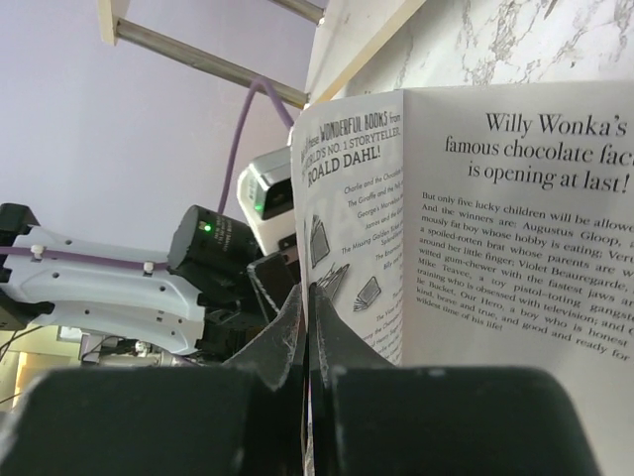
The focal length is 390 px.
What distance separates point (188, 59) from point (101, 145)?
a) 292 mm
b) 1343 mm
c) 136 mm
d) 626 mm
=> a)
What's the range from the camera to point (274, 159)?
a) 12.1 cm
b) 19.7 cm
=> b)
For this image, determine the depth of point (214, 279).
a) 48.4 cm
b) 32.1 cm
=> b)
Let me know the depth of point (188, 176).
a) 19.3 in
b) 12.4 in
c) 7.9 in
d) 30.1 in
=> d)
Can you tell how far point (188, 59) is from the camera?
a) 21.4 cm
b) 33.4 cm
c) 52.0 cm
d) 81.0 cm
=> c)
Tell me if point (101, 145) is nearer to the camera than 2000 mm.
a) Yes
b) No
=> a)
